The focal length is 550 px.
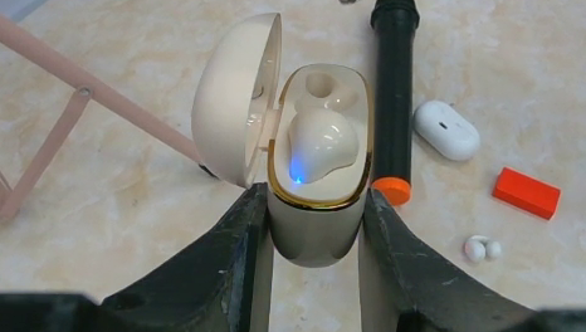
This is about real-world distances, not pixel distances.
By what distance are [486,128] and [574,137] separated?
0.269 ft

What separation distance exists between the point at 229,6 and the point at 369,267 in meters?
0.544

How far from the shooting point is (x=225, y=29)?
0.587 meters

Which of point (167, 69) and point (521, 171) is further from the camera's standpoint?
point (167, 69)

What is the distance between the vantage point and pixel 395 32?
52.7 cm

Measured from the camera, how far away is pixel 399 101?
0.483m

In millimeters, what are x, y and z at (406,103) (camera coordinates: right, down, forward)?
(103, -57, 485)

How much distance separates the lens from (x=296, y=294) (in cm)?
41.9

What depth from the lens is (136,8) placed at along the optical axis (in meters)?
0.610

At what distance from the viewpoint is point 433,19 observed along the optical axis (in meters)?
0.590

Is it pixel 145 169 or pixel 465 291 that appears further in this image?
pixel 145 169

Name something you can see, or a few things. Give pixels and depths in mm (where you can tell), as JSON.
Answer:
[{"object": "cream charging case", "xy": [315, 233], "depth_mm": 117}, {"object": "red block", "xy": [526, 190], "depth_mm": 450}, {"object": "white closed case", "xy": [445, 131], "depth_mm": 474}, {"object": "orange cap", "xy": [391, 191]}, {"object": "loose white earbud", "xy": [482, 248], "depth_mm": 423}]

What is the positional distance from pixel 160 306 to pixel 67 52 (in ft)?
1.844

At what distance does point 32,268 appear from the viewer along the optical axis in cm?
43.6

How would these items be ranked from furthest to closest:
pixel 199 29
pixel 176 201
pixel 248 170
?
pixel 199 29 > pixel 176 201 > pixel 248 170

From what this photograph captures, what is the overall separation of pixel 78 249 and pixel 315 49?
29.8cm

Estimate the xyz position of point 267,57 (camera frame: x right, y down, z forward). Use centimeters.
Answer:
(-0.6, -2.5, 12.3)

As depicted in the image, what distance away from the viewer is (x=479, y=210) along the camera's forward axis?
0.455 m
